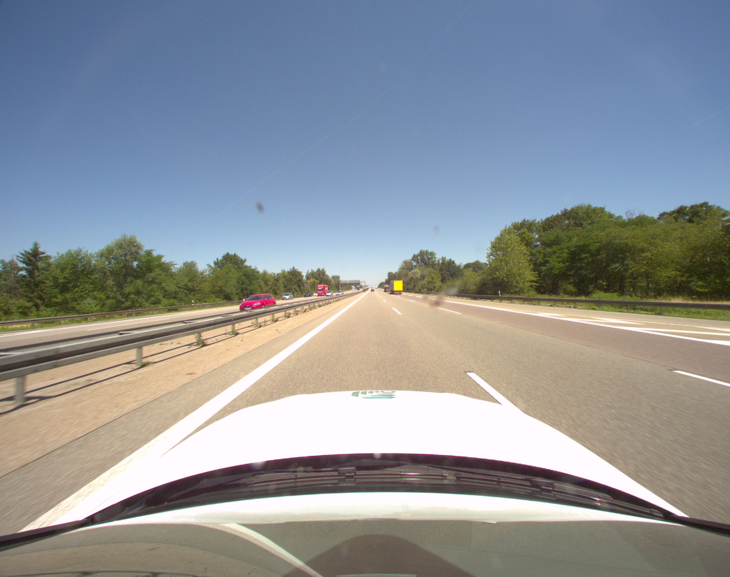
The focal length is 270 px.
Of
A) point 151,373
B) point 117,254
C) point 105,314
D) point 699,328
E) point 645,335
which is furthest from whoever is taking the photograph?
point 117,254

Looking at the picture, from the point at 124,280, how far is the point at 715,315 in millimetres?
53618

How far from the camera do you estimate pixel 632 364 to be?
5.37 m

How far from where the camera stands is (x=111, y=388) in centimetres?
448

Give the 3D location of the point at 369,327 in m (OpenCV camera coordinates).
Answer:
(-0.03, 1.62, 10.92)

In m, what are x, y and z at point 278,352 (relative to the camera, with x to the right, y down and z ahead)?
(-2.29, 1.62, 6.84)

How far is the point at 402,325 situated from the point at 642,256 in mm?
40519

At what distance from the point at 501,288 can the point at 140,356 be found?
126 feet

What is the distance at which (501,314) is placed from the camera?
1568 cm

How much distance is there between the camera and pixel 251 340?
8624 mm

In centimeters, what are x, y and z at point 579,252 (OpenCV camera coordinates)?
(3285, -536, 4278)

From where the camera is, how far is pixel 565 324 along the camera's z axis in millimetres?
11390

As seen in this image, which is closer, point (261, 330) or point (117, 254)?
point (261, 330)

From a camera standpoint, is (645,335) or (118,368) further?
(645,335)

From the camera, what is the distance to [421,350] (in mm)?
6852

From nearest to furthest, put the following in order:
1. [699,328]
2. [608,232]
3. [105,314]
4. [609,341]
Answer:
[609,341] < [699,328] < [105,314] < [608,232]

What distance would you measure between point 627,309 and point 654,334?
14009mm

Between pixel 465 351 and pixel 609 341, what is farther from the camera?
pixel 609 341

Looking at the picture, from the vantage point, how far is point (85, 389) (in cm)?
438

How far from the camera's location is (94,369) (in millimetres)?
5708

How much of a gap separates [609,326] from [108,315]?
38.8 m

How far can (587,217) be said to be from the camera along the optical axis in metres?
71.2

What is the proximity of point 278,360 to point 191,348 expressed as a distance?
3.18 metres
